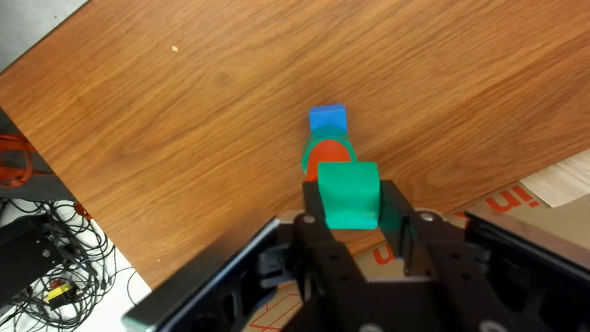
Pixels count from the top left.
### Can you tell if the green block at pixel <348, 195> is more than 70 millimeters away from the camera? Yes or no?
yes

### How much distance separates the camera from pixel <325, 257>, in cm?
about 9.7 centimeters

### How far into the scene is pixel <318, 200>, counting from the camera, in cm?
about 14.4 centimeters

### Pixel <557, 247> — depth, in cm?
about 10.7 centimeters

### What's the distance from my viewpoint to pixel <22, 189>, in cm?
about 103.0 centimeters

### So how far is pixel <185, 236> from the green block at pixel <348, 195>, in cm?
about 25.7 centimeters

